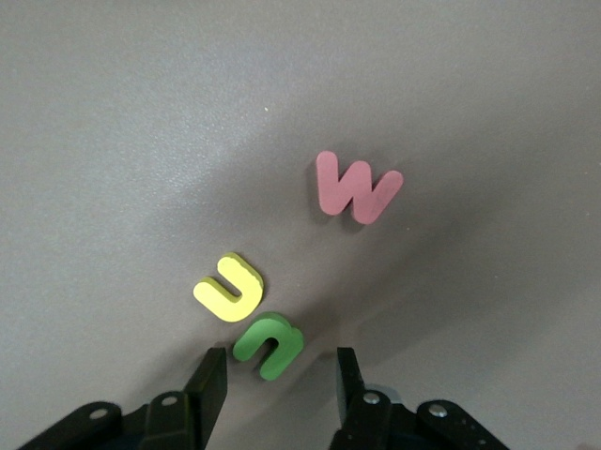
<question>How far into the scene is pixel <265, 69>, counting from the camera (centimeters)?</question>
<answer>14.4 cm</answer>
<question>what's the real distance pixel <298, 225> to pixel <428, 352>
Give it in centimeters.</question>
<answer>8.4 cm</answer>
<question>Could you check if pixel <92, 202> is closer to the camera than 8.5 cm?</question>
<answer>No</answer>
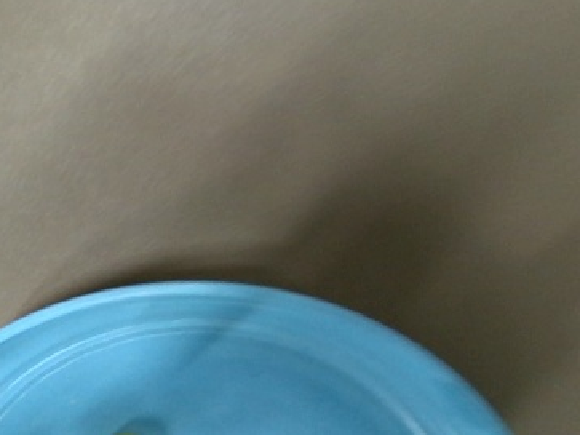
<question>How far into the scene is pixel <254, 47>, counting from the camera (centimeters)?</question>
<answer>16.4 cm</answer>
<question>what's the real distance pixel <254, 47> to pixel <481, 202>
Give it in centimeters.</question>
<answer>7.5 cm</answer>
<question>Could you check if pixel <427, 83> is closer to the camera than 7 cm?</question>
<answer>No</answer>
